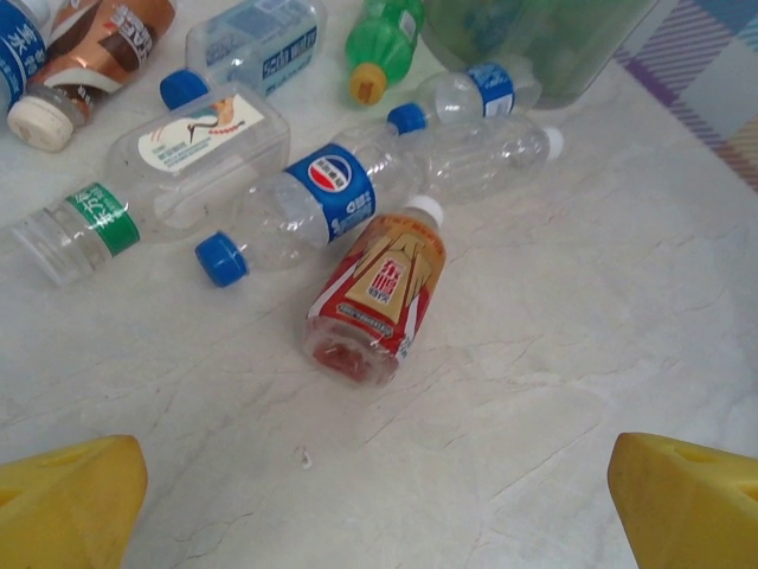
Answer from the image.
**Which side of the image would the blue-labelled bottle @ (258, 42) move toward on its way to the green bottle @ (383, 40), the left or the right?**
Right.

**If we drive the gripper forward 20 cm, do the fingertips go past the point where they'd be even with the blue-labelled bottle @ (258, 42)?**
Nope.

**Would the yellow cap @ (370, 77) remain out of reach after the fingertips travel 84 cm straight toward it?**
Nope.

